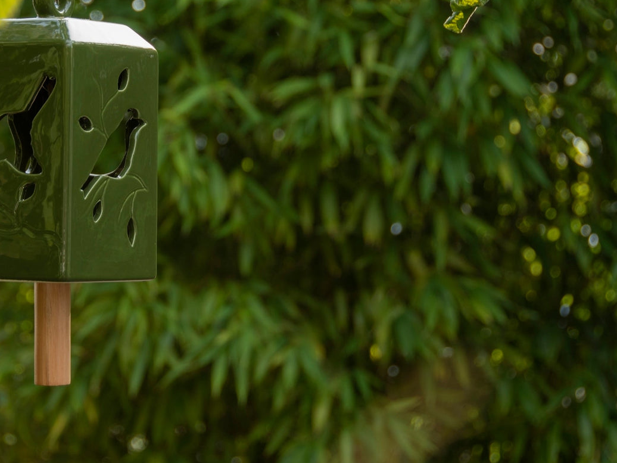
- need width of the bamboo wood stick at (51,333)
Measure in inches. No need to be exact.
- 1 inch.
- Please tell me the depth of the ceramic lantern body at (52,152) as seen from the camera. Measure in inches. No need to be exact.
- 31 inches.
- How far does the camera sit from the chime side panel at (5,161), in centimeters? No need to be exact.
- 80 centimeters.
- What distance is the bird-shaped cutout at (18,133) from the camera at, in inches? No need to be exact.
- 36 inches.
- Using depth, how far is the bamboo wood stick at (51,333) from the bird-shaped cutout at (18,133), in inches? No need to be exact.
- 7 inches.
